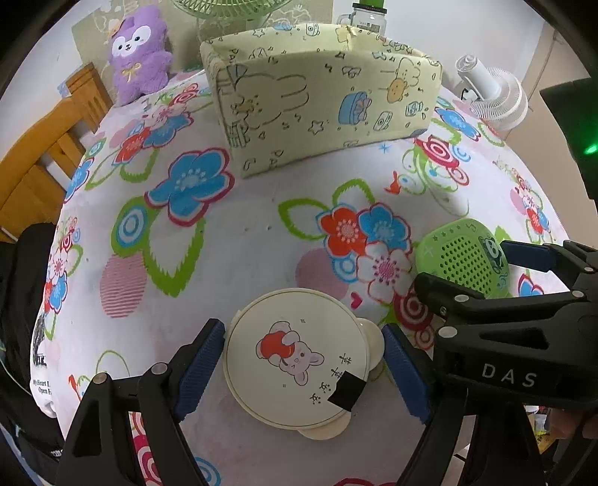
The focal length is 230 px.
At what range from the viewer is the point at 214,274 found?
0.476 feet

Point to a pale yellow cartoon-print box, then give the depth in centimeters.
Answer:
(321, 112), 14.2 centimeters

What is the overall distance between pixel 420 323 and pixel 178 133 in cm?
30.6

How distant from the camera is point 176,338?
0.128 meters

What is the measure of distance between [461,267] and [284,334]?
124mm

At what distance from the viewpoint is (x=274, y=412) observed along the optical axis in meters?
0.093

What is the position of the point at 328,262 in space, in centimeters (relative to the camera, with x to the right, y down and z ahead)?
(1.8, 0.1, 15.0)

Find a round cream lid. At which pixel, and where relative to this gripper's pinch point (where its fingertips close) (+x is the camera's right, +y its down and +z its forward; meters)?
(295,355), offset (-0.002, 0.011, -0.026)

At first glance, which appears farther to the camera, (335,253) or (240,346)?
(335,253)

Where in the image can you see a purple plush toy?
(140, 52)

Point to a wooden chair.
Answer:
(32, 147)

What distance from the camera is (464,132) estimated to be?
0.758 ft

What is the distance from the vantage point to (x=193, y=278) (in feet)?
0.472

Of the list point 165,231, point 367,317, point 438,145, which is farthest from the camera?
point 438,145

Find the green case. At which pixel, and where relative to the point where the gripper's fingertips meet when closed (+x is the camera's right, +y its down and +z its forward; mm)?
(464, 258), offset (114, -37, 1)

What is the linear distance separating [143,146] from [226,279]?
22.2 centimetres

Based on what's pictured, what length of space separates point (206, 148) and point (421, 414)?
25.6 centimetres

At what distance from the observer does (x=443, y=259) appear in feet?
0.431

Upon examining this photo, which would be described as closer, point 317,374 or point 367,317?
point 317,374

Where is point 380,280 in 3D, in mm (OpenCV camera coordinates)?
(52, 13, 145)

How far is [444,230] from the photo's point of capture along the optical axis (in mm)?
140

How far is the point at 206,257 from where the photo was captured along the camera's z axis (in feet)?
0.492

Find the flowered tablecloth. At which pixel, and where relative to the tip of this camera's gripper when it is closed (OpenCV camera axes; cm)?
(243, 243), offset (-4.0, -4.7, 2.4)
